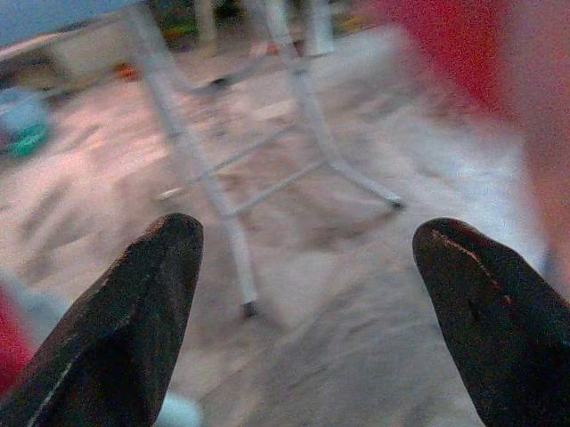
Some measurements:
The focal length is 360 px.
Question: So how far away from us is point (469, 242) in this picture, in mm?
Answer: 78

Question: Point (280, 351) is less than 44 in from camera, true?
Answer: Yes.

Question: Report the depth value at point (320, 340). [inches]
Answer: 31.7

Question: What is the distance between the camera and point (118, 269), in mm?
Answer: 68

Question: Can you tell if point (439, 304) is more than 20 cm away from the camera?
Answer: No.

